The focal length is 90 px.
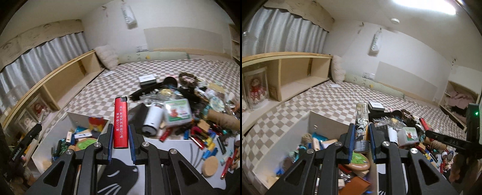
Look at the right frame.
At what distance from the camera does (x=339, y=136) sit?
33.5 cm

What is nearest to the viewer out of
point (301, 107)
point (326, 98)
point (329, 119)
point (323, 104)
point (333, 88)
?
point (329, 119)

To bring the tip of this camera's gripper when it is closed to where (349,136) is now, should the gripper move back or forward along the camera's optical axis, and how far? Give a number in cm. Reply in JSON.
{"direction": "back", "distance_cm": 3.9}

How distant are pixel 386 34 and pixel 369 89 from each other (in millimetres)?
858

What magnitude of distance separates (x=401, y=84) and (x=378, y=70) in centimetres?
41.1

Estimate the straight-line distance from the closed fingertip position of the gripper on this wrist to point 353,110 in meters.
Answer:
0.53

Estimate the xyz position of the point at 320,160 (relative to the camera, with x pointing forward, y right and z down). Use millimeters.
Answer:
(62, -35, 49)

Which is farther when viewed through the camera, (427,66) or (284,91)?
(427,66)

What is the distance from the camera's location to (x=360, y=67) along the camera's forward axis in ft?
4.13

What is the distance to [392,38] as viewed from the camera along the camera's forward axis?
40.32 inches

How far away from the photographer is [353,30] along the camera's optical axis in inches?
40.41

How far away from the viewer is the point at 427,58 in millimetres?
1060

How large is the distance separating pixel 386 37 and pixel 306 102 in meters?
1.27

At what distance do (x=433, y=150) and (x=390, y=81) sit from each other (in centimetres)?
110.0

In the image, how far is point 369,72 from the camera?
4.195 feet

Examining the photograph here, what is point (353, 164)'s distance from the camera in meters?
0.20

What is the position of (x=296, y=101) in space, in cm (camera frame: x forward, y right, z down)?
(48.5, -41.5, -1.2)

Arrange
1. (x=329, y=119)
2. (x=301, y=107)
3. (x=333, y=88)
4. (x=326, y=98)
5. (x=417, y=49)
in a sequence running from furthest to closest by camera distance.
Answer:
(x=417, y=49), (x=333, y=88), (x=326, y=98), (x=301, y=107), (x=329, y=119)

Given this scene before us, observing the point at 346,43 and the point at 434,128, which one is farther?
the point at 346,43

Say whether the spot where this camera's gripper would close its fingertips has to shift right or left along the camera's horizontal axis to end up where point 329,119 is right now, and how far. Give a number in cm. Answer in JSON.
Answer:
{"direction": "left", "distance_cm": 11.2}

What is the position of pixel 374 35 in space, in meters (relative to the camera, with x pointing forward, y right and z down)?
(1.032, 0.198, -0.958)

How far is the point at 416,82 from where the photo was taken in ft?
4.10

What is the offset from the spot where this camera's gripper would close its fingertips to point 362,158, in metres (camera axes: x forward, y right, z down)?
(0.127, 0.005, 0.141)

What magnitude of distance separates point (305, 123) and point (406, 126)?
1.873 feet

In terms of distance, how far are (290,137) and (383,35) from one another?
144.3 centimetres

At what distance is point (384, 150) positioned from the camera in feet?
0.24

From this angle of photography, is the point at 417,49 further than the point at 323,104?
Yes
